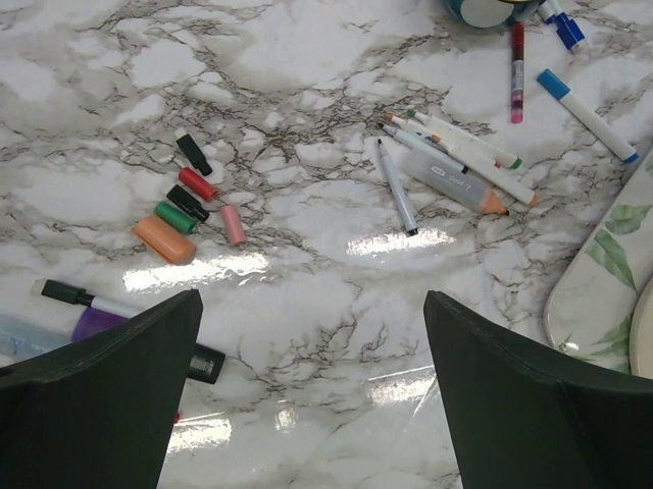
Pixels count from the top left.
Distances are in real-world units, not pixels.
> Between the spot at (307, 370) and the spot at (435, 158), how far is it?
~0.21 metres
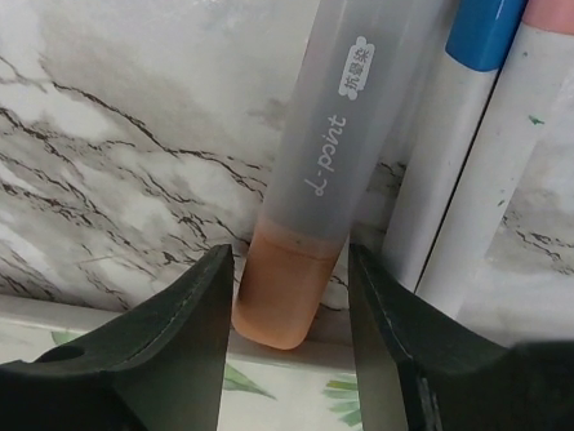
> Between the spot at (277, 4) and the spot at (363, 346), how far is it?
~0.08 metres
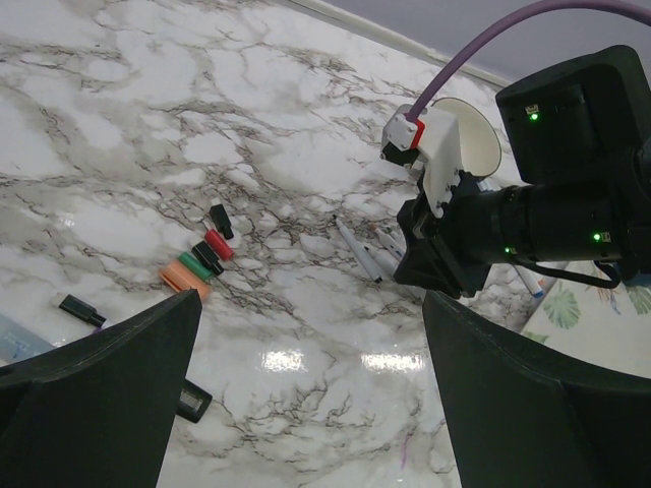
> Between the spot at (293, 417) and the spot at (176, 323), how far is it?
~0.25 metres
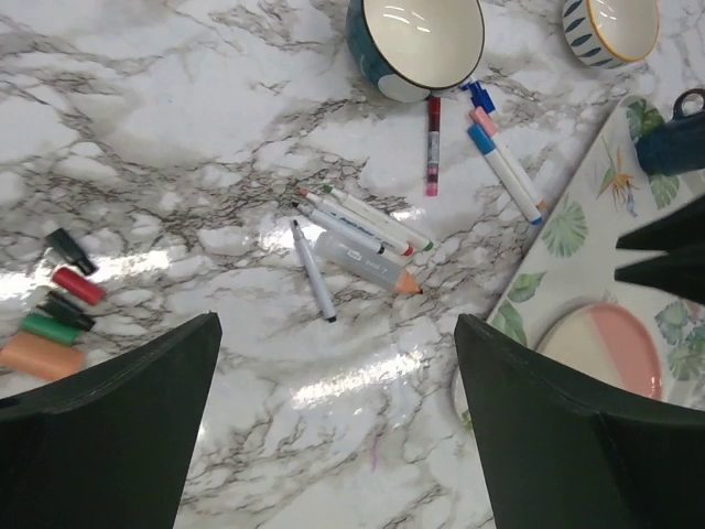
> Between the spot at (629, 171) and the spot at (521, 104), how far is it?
~0.17 metres
